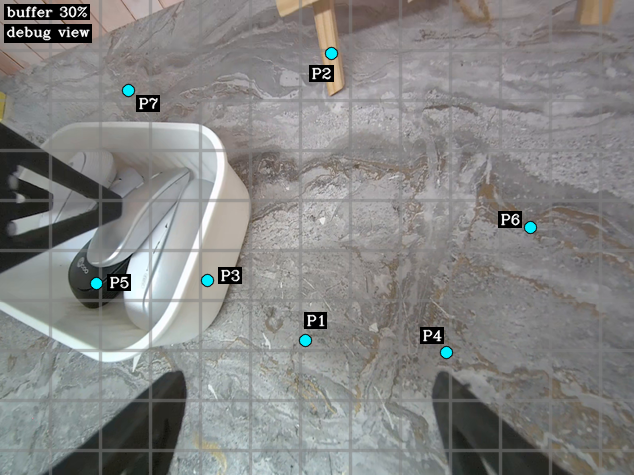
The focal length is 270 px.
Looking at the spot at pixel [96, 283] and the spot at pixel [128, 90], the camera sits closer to the spot at pixel [96, 283].
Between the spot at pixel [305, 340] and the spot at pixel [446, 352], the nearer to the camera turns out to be the spot at pixel [446, 352].
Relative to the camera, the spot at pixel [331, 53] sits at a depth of 23.0 cm.
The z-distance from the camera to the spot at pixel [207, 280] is 18.8 cm.
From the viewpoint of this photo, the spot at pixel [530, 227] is 18.0 cm away.
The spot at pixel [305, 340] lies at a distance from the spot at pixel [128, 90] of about 42.2 cm.
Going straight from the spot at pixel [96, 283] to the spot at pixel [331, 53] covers 28.1 cm.
